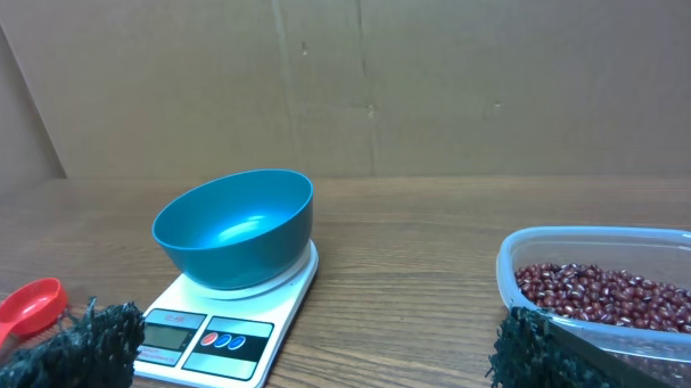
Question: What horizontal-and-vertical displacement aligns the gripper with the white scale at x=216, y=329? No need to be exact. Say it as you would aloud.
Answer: Left by one hundred millimetres and down by one hundred eighty-seven millimetres

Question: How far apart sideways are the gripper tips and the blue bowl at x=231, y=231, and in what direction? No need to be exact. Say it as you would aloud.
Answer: Left by one hundred sixteen millimetres

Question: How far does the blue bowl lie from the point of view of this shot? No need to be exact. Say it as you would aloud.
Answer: Four hundred fifty-six millimetres

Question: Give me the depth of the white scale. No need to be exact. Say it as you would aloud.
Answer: Three hundred thirty-nine millimetres

